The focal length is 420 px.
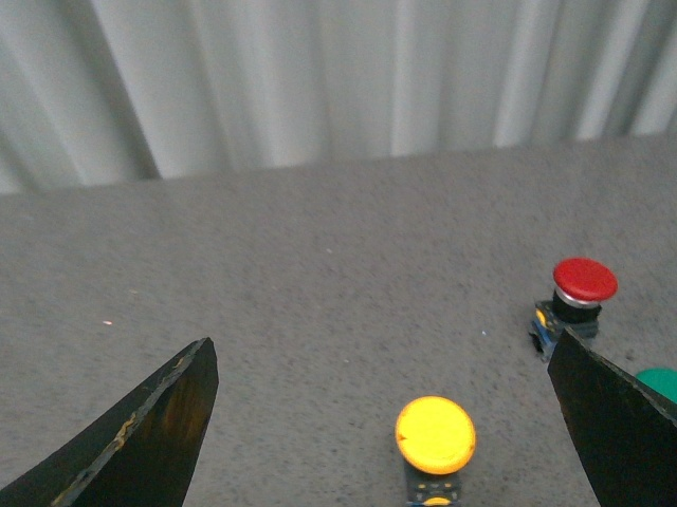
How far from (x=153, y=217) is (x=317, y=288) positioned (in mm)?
248

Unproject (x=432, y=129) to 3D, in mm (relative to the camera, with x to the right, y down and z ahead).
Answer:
(125, -174, 561)

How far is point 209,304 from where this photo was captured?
38.8cm

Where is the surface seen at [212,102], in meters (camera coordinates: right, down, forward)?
(-0.158, -0.197, 0.529)

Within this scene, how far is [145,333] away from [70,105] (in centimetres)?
32.1

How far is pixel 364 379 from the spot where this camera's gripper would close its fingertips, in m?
0.224

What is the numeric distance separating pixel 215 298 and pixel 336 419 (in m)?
0.170

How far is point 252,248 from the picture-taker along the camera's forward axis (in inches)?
17.62

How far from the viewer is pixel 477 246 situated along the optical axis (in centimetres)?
42.2

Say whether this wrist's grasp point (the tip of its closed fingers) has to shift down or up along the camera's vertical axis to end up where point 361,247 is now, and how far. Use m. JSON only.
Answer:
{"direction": "up", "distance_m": 0.034}

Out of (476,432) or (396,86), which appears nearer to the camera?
(476,432)

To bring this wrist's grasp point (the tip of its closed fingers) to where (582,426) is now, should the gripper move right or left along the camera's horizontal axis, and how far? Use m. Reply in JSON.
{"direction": "right", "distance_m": 0.043}

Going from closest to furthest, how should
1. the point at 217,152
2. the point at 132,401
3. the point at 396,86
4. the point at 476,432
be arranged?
the point at 132,401 → the point at 476,432 → the point at 396,86 → the point at 217,152

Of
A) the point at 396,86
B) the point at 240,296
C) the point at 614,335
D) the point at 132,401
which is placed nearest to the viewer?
the point at 132,401

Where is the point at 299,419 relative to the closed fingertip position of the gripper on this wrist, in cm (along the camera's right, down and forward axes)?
(-3.6, 9.1, 19.3)

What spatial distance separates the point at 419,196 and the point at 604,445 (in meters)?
0.435

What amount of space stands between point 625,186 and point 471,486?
0.409m

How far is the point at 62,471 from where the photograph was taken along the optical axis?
0.199 ft

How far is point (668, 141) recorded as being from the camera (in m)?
0.561

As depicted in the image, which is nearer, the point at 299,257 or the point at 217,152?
the point at 299,257

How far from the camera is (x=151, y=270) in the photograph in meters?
0.431

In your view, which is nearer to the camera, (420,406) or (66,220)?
(420,406)

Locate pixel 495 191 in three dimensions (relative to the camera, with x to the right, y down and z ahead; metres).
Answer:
(0.186, -0.080, 0.496)

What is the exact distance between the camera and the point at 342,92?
1.729 feet

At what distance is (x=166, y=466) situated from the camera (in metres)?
0.077

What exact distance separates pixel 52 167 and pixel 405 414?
23.24 inches

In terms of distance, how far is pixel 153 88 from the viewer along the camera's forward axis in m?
0.492
